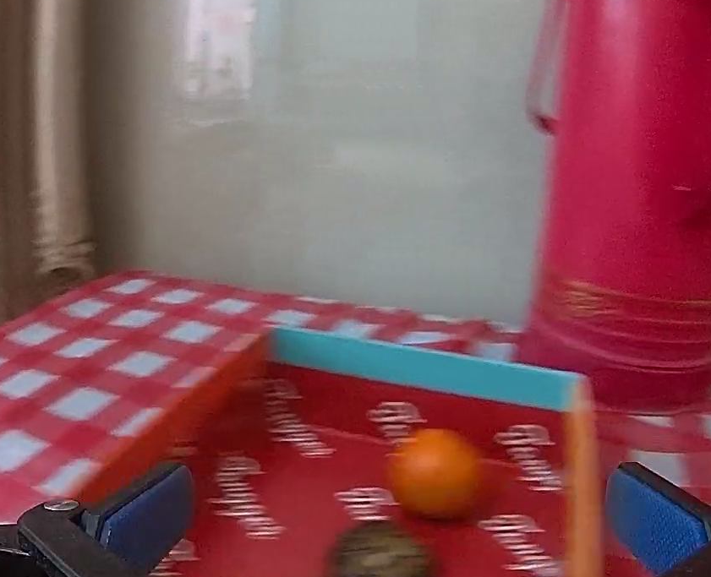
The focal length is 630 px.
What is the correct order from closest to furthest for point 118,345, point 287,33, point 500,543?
point 500,543 < point 118,345 < point 287,33

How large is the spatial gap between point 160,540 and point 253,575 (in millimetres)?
138

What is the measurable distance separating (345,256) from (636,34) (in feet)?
1.107

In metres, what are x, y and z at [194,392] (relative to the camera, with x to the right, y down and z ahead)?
(-0.071, 0.045, 0.271)

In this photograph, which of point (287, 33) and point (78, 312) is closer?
point (78, 312)

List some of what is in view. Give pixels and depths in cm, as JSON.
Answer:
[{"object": "tray", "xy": [420, 367], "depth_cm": 32.0}]

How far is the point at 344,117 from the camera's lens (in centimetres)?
55.1

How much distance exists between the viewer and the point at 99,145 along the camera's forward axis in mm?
648

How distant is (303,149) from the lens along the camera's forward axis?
571 mm

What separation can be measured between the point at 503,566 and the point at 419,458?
0.060m

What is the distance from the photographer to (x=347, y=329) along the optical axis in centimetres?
49.2

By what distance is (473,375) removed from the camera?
12.24 inches

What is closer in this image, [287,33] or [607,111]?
[607,111]

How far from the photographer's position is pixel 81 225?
623 millimetres

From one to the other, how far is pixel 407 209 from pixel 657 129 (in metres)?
0.262

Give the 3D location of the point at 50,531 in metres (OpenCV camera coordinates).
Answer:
(-0.048, 0.037, 0.084)

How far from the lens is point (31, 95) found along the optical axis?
0.566 metres

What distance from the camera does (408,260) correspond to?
565 millimetres
